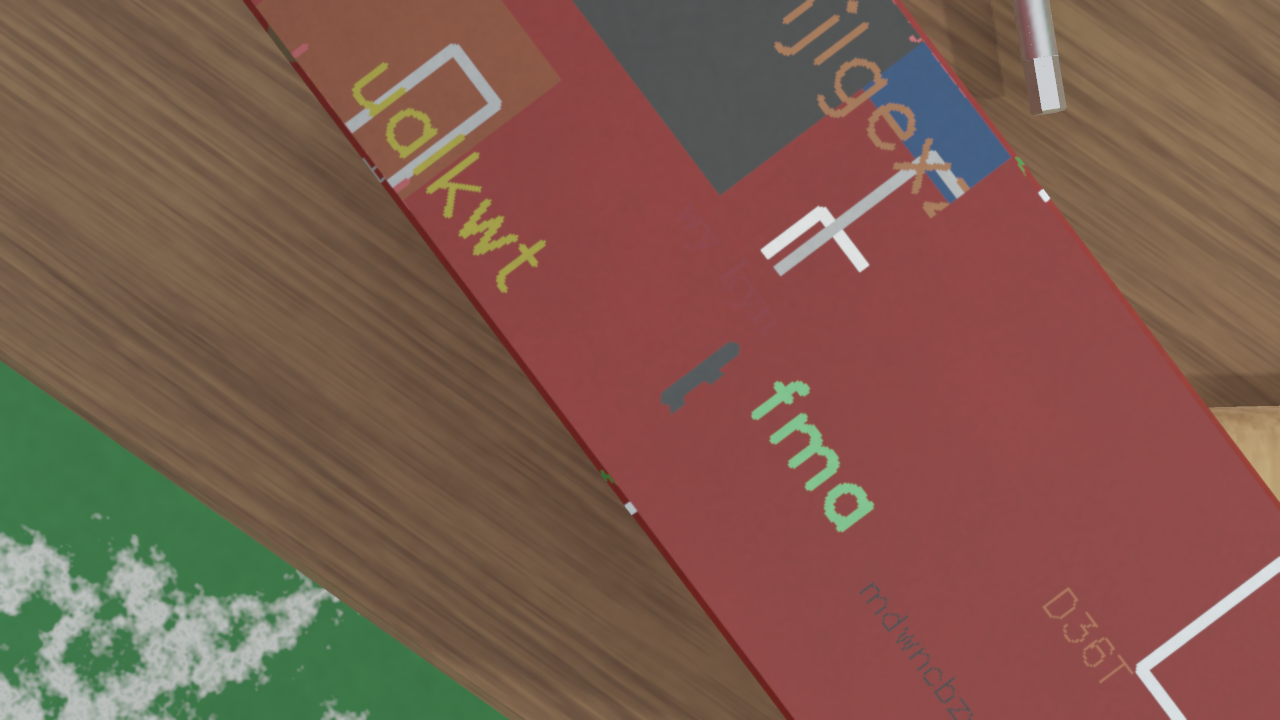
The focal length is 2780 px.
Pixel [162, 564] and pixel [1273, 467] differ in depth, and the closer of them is pixel [1273, 467].
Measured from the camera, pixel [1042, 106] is 50.5 cm away.
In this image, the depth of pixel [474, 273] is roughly 31.5 cm.
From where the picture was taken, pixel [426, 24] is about 31.5 cm away.
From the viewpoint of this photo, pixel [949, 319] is 31.5 cm away.
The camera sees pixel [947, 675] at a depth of 31.5 cm.
